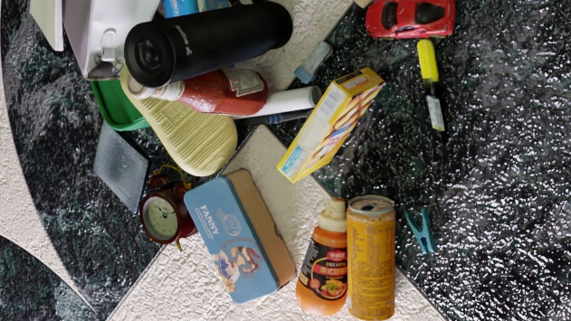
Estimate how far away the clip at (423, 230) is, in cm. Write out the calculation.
Edge pixels: (421, 207), (432, 253)
True span ≈ 5.5 cm
Span in the image = √((432 − 421)² + (253 − 207)²) = 47 px
Focal length ≈ 830 px
Depth = focal length × true span / span in the image = 830 × 5.5 / 47 = 97.1 cm
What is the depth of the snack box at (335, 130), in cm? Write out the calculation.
Edge pixels: (369, 67), (290, 181)
True span ≈ 16.3 cm
Span in the image = √((369 − 290)² + (181 − 67)²) = 139 px
Depth = focal length × true span / span in the image = 830 × 16.3 / 139 = 97.3 cm
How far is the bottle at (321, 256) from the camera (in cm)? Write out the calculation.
Edge pixels: (334, 197), (318, 315)
True span ≈ 14.9 cm
Span in the image = √((334 − 318)² + (315 − 197)²) = 119 px
Depth = focal length × true span / span in the image = 830 × 14.9 / 119 = 103.9 cm
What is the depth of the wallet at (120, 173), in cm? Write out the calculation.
Edge pixels: (103, 123), (134, 213)
True span ≈ 14.0 cm
Span in the image = √((134 − 103)² + (213 − 123)²) = 95 px
Depth = focal length × true span / span in the image = 830 × 14.0 / 95 = 122.3 cm
